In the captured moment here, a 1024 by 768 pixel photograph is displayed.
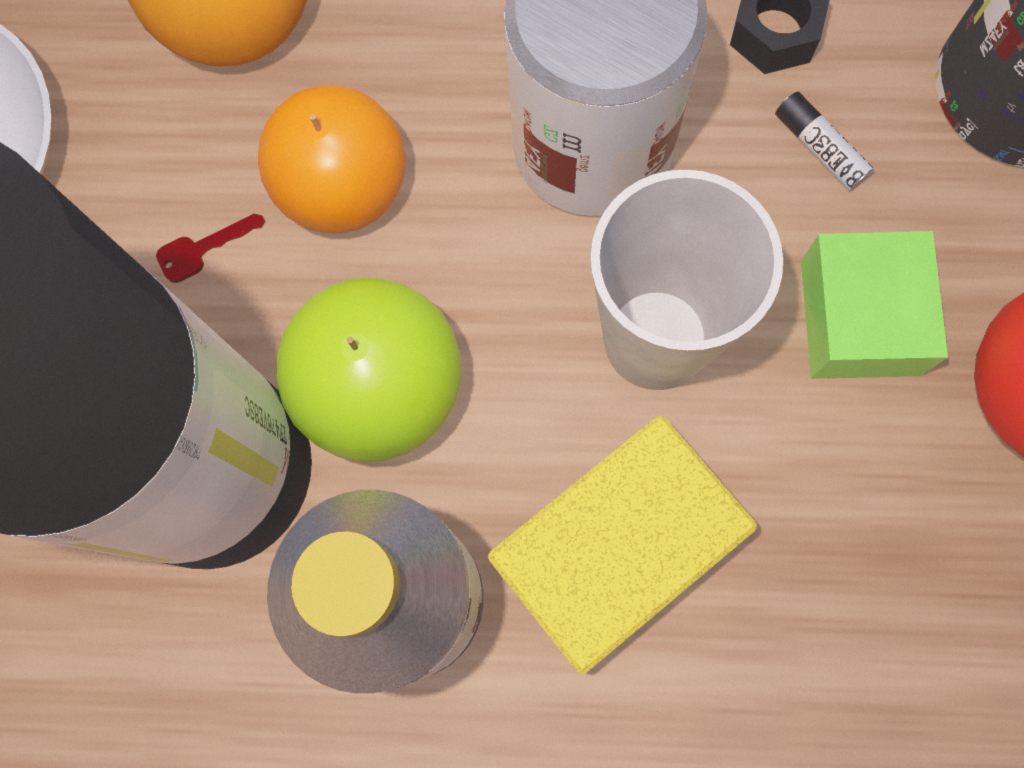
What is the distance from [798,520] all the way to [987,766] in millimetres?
120

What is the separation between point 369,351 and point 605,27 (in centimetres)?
14.6

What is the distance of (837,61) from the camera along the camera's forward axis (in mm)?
489

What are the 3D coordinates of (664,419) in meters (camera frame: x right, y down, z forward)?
(0.061, 0.014, 0.419)

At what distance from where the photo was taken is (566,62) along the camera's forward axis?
1.218 ft

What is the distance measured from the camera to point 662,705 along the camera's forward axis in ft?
1.39

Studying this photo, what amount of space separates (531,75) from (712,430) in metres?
0.17

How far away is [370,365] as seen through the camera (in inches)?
15.38

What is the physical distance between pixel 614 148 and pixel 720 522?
152mm

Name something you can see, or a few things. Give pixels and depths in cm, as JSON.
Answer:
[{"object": "battery", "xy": [824, 141], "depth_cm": 46.5}, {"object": "bottle", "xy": [373, 593], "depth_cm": 30.3}]

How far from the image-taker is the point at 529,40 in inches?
14.72

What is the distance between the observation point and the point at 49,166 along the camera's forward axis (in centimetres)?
48.9

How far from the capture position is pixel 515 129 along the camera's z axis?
0.44m

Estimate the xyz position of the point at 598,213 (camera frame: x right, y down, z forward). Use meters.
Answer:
(0.039, -0.077, 0.467)

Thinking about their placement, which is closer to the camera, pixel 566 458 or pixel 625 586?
pixel 625 586

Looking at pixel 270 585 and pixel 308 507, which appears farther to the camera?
pixel 308 507

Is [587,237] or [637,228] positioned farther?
[587,237]

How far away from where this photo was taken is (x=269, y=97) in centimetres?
49.4
